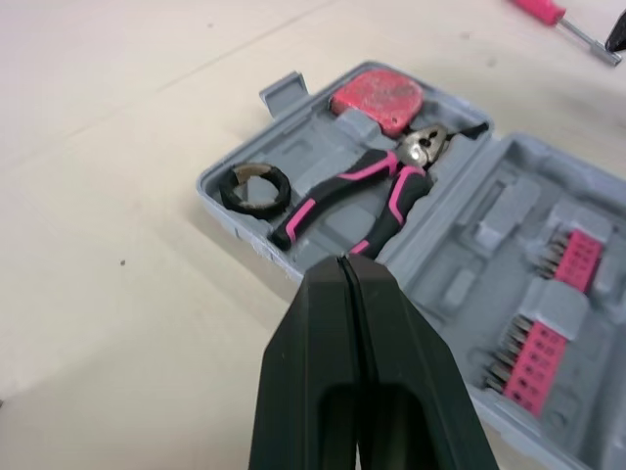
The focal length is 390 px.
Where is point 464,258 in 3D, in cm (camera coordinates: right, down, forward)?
(8.6, 1.1, 21.8)

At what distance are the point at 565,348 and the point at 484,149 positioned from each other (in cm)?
14.0

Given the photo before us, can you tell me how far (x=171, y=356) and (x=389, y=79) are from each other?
0.250 meters

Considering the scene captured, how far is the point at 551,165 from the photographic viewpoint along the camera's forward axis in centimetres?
26.7

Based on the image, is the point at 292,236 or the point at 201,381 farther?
the point at 292,236

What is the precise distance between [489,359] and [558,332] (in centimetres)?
3.7

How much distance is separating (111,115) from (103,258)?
0.137m

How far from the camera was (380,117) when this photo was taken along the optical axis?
0.905 ft

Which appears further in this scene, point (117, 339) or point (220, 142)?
point (220, 142)

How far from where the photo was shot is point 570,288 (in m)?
0.202

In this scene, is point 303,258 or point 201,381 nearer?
point 201,381

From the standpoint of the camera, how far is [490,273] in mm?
215

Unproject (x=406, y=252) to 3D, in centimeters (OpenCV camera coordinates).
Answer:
(5.0, 0.7, 21.0)

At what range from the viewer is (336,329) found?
0.065 metres

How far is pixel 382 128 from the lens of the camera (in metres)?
0.276

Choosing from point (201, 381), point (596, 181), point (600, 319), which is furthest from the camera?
point (596, 181)

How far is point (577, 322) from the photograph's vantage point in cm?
19.0

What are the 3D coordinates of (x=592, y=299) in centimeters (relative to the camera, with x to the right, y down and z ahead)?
(15.4, 3.3, 20.9)

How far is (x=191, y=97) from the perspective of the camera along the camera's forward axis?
0.308m

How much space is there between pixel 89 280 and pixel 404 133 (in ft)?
0.748

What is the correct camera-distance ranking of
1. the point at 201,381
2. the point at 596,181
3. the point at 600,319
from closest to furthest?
1. the point at 201,381
2. the point at 600,319
3. the point at 596,181

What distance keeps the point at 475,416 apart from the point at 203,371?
15.4 cm

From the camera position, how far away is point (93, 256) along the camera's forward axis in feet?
0.712
